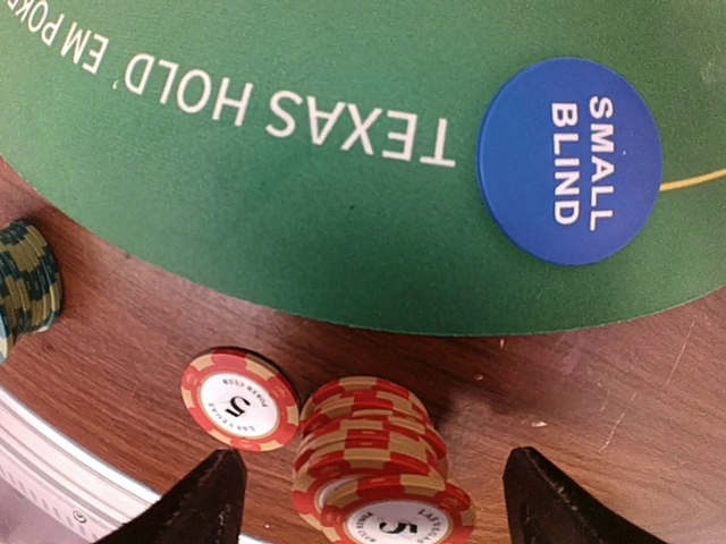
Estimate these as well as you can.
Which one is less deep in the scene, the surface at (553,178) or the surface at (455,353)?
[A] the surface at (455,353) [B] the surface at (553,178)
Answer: [B] the surface at (553,178)
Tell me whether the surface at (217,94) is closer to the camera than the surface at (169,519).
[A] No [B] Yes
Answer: [A] No
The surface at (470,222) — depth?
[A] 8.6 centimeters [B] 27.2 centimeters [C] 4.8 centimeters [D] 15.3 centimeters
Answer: [A] 8.6 centimeters
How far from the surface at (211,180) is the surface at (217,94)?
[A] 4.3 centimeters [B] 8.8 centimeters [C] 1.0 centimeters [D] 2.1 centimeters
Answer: [D] 2.1 centimeters
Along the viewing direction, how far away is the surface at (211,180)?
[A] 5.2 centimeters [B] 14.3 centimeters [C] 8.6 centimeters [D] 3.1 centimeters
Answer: [C] 8.6 centimeters
